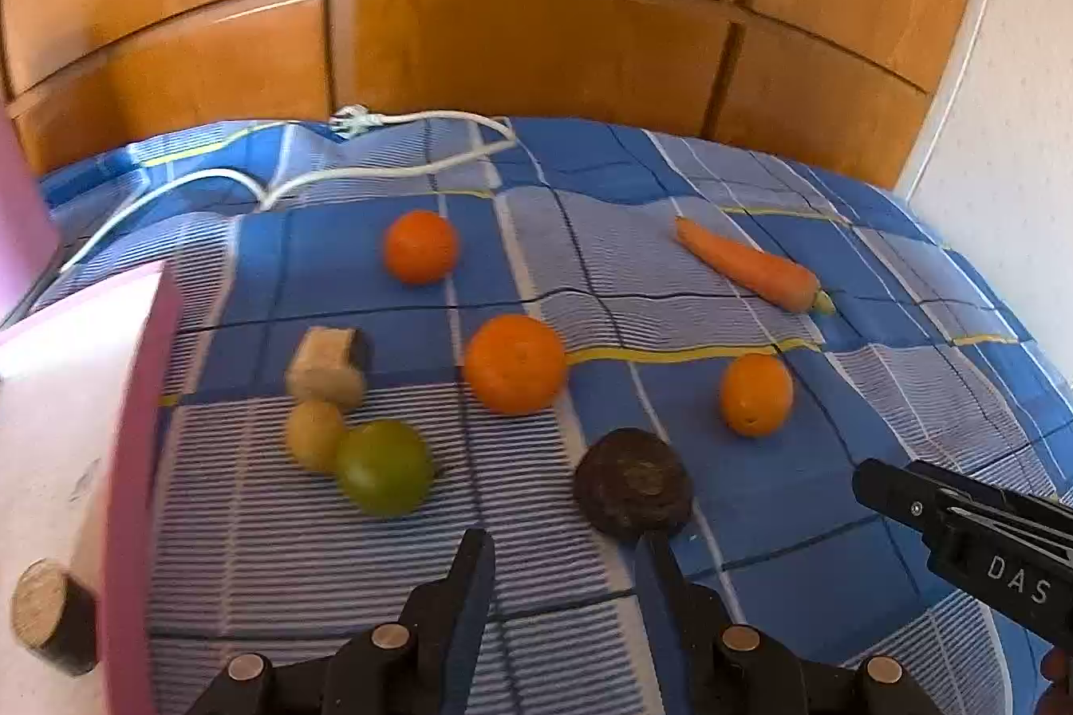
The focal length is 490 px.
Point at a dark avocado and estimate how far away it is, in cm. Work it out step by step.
Location: (633, 493)
Endpoints: (596, 441), (669, 538)
Apparent size = √((669 − 596)² + (538 − 441)²) = 121 px
Actual size ≈ 4.2 cm
Distance = focal length × actual size / apparent size = 490 × 4.2 / 121 = 17.0 cm
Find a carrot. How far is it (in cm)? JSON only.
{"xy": [751, 264], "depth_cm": 27.7}
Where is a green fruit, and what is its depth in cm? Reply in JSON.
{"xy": [385, 467], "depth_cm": 14.8}
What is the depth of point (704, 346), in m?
0.243
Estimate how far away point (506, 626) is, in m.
0.142
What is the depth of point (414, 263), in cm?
22.8
